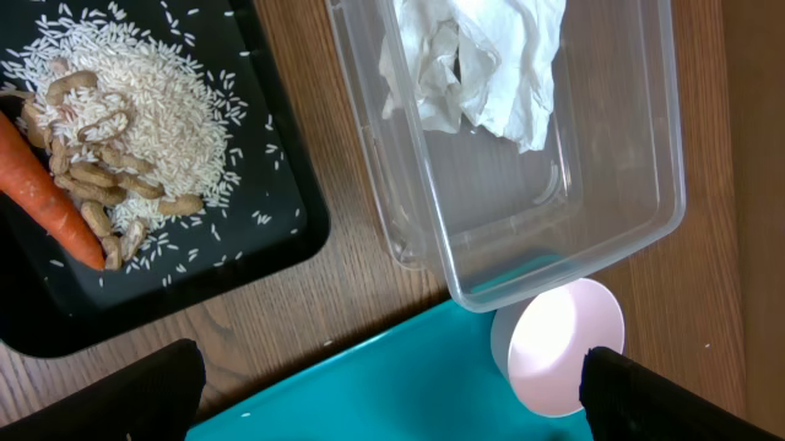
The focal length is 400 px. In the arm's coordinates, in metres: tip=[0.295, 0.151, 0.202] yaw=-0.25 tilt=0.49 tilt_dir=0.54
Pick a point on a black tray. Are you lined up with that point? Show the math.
Black tray: at (64, 312)
Going straight down, the gripper lands at: (291, 234)
Offset right in the picture ~ -0.141 m
Offset up in the picture ~ -0.045 m
Picture right, in the arm's axes = (cos(yaw), sin(yaw)) = (cos(-0.25), sin(-0.25)) = (0.969, -0.247)
Picture up, in the arm's axes = (-sin(yaw), cos(yaw)) = (0.247, 0.969)
Move = offset right * picture right + offset up * picture up = -0.141 * (0.969, -0.247) + (-0.045) * (0.247, 0.969) = (-0.148, -0.009) m
New position = tip + move = (0.295, 0.151) + (-0.148, -0.009) = (0.147, 0.142) m
Distance to move = sqrt((-0.148)**2 + (-0.009)**2) = 0.148 m
Lined up (within 0.02 m)? 0.148 >= 0.02, so no
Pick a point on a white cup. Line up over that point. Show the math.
White cup: at (566, 322)
Going straight down, the gripper lands at: (291, 234)
Offset right in the picture ~ 0.248 m
Offset up in the picture ~ -0.093 m
Picture right, in the arm's axes = (cos(yaw), sin(yaw)) = (cos(-0.25), sin(-0.25)) = (0.969, -0.247)
Picture up, in the arm's axes = (-sin(yaw), cos(yaw)) = (0.247, 0.969)
Move = offset right * picture right + offset up * picture up = 0.248 * (0.969, -0.247) + (-0.093) * (0.247, 0.969) = (0.217, -0.151) m
New position = tip + move = (0.295, 0.151) + (0.217, -0.151) = (0.512, 0.000) m
Distance to move = sqrt(0.217**2 + (-0.151)**2) = 0.264 m
Lined up before the move (within 0.02 m)? 0.264 >= 0.02, so no
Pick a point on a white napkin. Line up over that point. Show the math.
White napkin: at (497, 34)
Going straight down, the gripper lands at: (291, 234)
Offset right in the picture ~ 0.118 m
Offset up in the picture ~ 0.131 m
Picture right, in the arm's axes = (cos(yaw), sin(yaw)) = (cos(-0.25), sin(-0.25)) = (0.969, -0.247)
Picture up, in the arm's axes = (-sin(yaw), cos(yaw)) = (0.247, 0.969)
Move = offset right * picture right + offset up * picture up = 0.118 * (0.969, -0.247) + 0.131 * (0.247, 0.969) = (0.147, 0.098) m
New position = tip + move = (0.295, 0.151) + (0.147, 0.098) = (0.442, 0.249) m
Distance to move = sqrt(0.147**2 + 0.098**2) = 0.177 m
Lined up before the move (within 0.02 m)? 0.177 >= 0.02, so no
